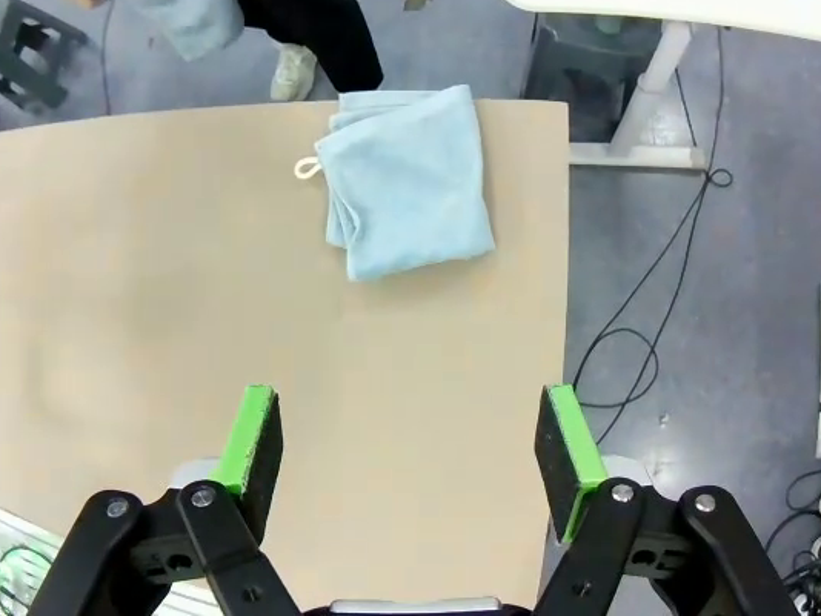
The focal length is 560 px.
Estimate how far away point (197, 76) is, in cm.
173.4
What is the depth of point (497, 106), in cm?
59.5
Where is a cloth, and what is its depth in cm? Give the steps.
Location: (400, 158)
Opposite edges: (329, 191), (482, 171)
Size in the image = √((482 - 329)² + (191 - 171)²) = 154 px
Physical size ≈ 16.2 cm
Distance = focal length · physical size / size in the image = 560 · 16.2 / 154 = 58.9 cm
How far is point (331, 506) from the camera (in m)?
0.56
